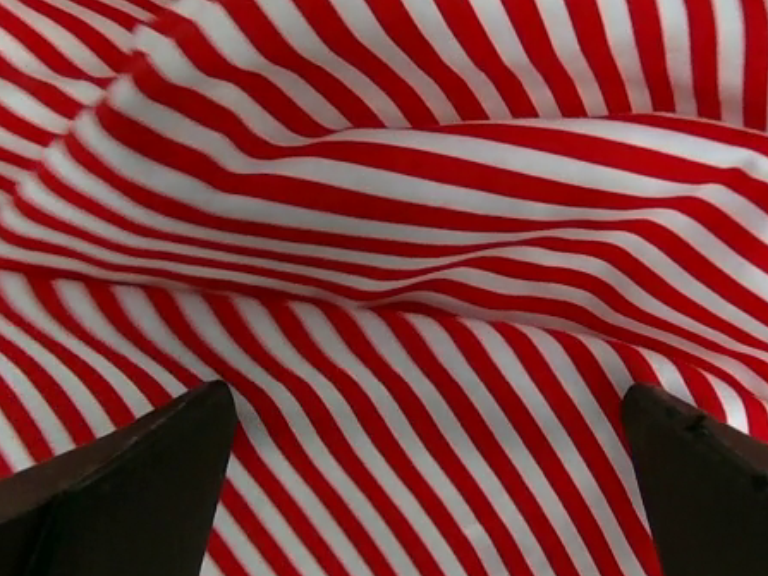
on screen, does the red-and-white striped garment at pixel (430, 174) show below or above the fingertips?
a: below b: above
b

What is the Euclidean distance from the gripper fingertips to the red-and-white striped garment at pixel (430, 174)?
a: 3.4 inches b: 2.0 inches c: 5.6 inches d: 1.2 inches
b

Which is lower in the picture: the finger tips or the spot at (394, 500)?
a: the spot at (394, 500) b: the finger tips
a

